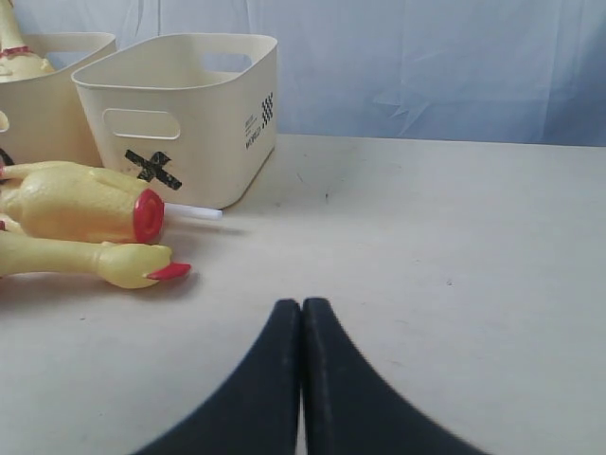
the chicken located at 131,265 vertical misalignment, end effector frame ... Down: 11 cm.
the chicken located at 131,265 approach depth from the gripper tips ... 25 cm.
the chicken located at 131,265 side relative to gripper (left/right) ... Left.
